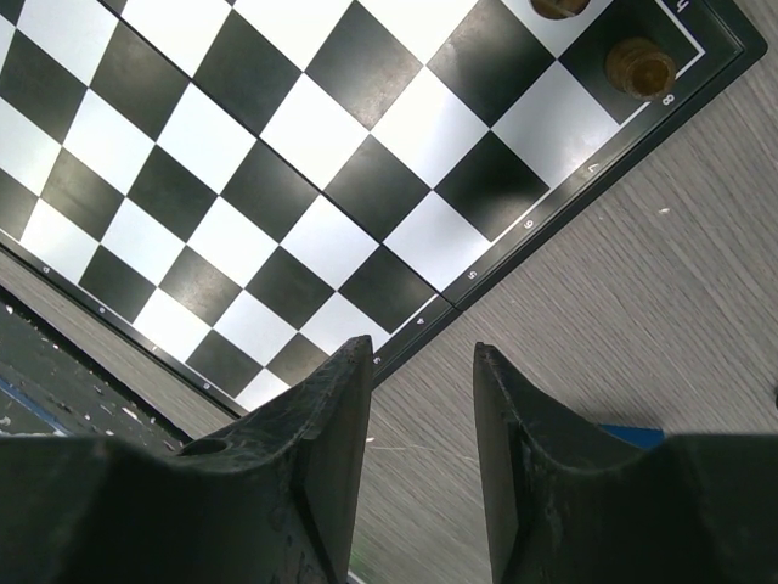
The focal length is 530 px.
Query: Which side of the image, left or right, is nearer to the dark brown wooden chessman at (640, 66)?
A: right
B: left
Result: A
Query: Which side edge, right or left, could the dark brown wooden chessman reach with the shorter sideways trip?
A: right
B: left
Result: A
